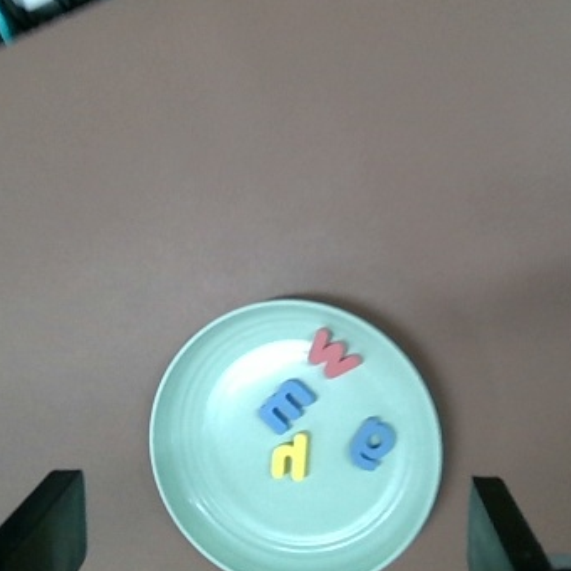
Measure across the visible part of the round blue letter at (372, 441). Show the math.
Physical size ≈ 3.5 cm
Opposite edges: (358, 464), (386, 422)
Size in the image = √((386 - 358)² + (464 - 422)²) = 50 px
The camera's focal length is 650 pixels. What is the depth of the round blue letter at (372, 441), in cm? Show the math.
Depth = focal length · physical size / size in the image = 650 · 3.5 / 50 = 45.5 cm
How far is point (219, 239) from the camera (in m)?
0.469
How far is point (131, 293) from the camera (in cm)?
48.1
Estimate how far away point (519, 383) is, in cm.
43.6
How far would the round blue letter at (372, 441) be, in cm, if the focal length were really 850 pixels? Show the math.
Depth = focal length · physical size / size in the image = 850 · 3.5 / 50 = 59.5 cm
